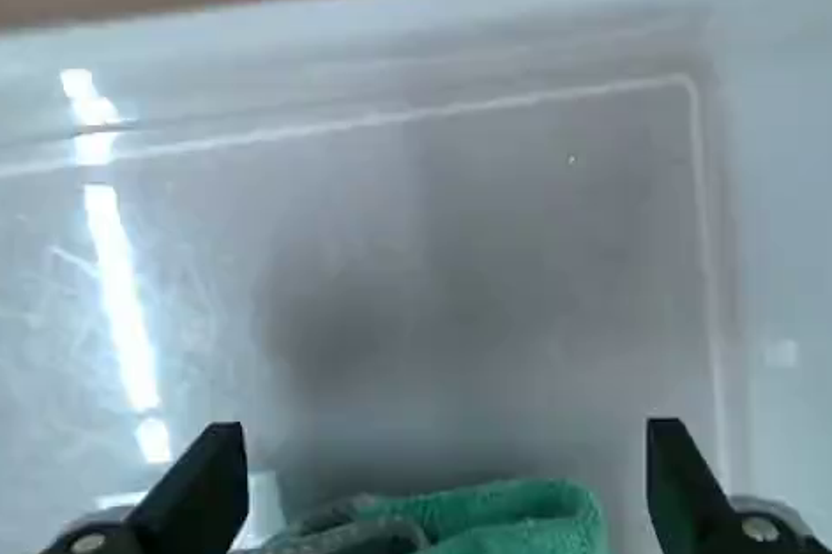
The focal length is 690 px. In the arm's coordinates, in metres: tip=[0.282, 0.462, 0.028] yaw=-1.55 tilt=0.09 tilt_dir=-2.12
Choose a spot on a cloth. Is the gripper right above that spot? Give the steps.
Cloth: at (509, 542)
Where the gripper would land: (450, 381)
Offset right in the picture ≈ 0.012 m
Offset up in the picture ≈ -0.020 m
Picture right, in the arm's axes = (cos(yaw), sin(yaw)) = (cos(-1.55), sin(-1.55)) = (0.021, -1.000)
Picture up, in the arm's axes = (-sin(yaw), cos(yaw)) = (1.000, 0.021)
Move = offset right * picture right + offset up * picture up = 0.012 * (0.021, -1.000) + (-0.020) * (1.000, 0.021) = (-0.020, -0.012) m
Target = tip + move = (0.282, 0.462) + (-0.020, -0.012) = (0.262, 0.450) m
Distance to move = sqrt((-0.020)^2 + (-0.012)^2) = 0.023 m
Lined up (within 0.02 m)? 0.023 >= 0.02, so no
